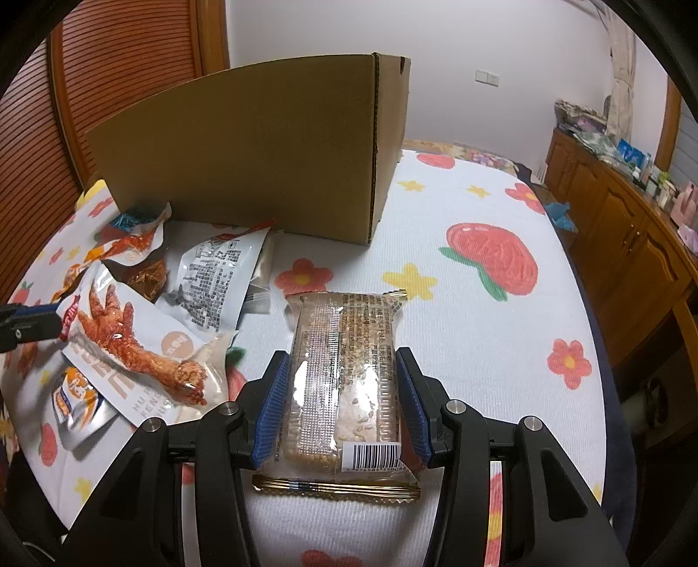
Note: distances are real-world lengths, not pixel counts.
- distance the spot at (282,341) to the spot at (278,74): 14 cm.
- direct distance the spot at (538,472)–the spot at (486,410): 7 cm.
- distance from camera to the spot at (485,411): 10 cm.
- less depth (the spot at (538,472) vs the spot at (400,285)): The spot at (538,472).
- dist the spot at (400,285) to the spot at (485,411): 9 cm.
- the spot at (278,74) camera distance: 10 cm.
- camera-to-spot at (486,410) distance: 10 cm.
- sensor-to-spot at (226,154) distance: 15 cm.
